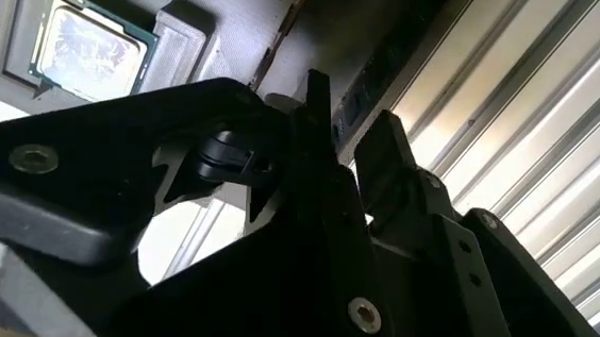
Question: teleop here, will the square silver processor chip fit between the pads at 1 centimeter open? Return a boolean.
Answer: false

